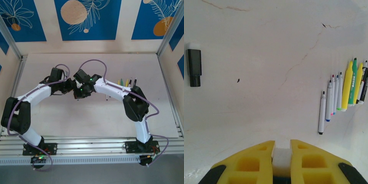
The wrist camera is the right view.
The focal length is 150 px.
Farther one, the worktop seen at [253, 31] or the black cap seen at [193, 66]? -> the worktop
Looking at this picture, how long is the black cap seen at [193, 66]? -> 0.035 meters
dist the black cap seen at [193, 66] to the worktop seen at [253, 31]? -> 0.086 meters
